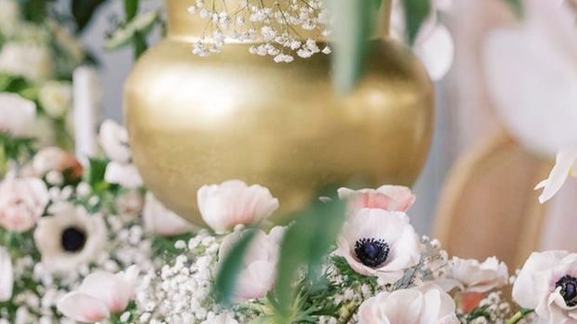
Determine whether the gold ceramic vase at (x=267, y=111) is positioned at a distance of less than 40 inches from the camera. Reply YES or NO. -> NO
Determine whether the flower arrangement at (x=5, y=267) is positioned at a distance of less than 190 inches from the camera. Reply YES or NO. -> YES
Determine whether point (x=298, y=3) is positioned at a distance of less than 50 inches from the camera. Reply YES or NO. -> NO
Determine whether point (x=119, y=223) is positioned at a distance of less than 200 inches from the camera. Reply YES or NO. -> YES
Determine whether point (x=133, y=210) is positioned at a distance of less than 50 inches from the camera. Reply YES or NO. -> NO
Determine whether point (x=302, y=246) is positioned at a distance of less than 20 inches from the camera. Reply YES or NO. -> NO
